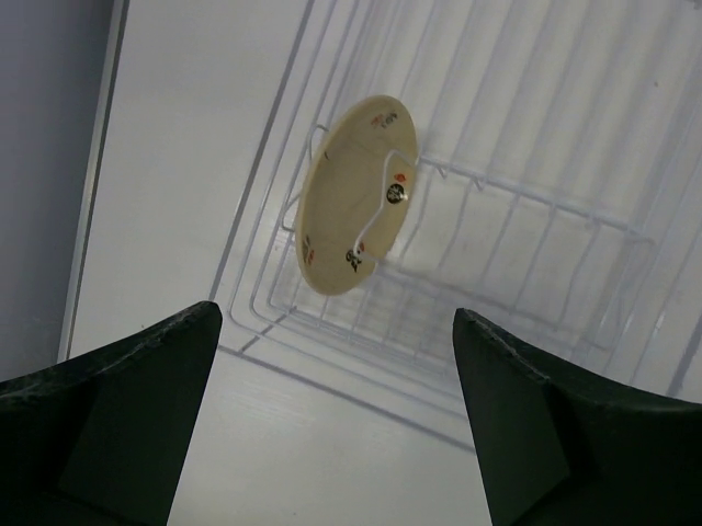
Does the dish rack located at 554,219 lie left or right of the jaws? right
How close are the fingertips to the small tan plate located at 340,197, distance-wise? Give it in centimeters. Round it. 18cm
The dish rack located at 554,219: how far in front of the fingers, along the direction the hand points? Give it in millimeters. 187mm
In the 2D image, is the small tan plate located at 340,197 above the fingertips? yes
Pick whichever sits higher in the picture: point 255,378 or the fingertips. the fingertips
